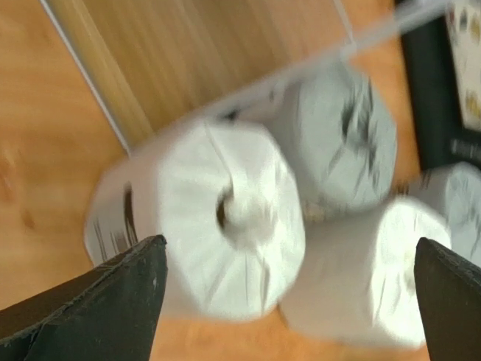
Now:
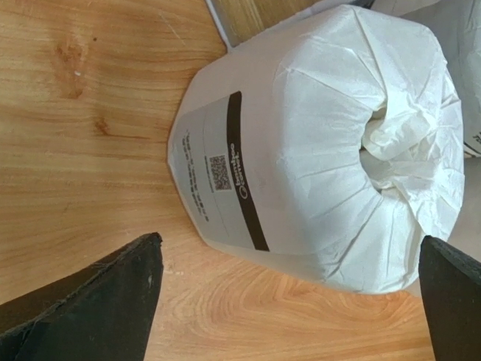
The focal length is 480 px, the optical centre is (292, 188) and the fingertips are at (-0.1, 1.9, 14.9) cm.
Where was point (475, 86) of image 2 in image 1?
[307, 167]
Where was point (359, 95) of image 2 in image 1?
[212, 183]
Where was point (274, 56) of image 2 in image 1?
[151, 160]
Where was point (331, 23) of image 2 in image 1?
[189, 135]
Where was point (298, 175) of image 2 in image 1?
[174, 241]
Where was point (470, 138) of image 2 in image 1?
[314, 203]
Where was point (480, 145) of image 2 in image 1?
[323, 208]
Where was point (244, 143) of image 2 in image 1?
[136, 223]
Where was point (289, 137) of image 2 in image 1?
[164, 216]
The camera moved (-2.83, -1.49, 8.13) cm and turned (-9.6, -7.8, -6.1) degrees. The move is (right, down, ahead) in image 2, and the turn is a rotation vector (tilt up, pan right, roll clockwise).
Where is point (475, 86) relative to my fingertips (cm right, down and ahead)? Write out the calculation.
Same point in image 1: (307, 167)
Lens distortion: small
With the camera's turn undone = (307, 167) rotated by (9.6, 7.8, 6.1) degrees = (381, 90)
Shift in x = 381 - 475 = -94 px
Pixels from centre = 381 - 292 = 89 px
Depth = (focal length * move right - pixels from centre * move ahead) / shift = (480 * (-2.83) - 89 * 8.13) / (-94) = (-1358.4 - 723.57) / (-94) = -2081.97 / (-94) = 22.1 cm
Right of the camera = (x - centre x) * depth / focal length = (475 - 292) * 22.1 / 480 = 8.4 cm
Down from the camera = (y - centre y) * depth / focal length = (86 - 188) * 22.1 / 480 = -4.7 cm
Offset = (right, down, depth) - fingertips = (8.4, -4.7, 22.1) - (-0.1, 1.9, 14.9) = (8.5, -6.6, 7.2) cm
Between the fingers? no
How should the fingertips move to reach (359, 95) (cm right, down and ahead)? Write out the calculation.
Same point in image 1: (212, 183)
Lens distortion: small
With the camera's turn undone = (212, 183) rotated by (9.6, 7.8, 6.1) degrees = (283, 97)
Shift in x = 283 - 359 = -76 px
Pixels from centre = 283 - 292 = -9 px
Depth = (focal length * move right - pixels from centre * move ahead) / shift = (480 * (-2.83) - (-9) * 8.13) / (-76) = (-1358.4 - (-73.17)) / (-76) = -1285.23 / (-76) = 16.9 cm
Right of the camera = (x - centre x) * depth / focal length = (359 - 292) * 16.9 / 480 = 2.4 cm
Down from the camera = (y - centre y) * depth / focal length = (95 - 188) * 16.9 / 480 = -3.3 cm
Offset = (right, down, depth) - fingertips = (2.4, -3.3, 16.9) - (-0.1, 1.9, 14.9) = (2.5, -5.2, 2.0) cm
Between the fingers? no
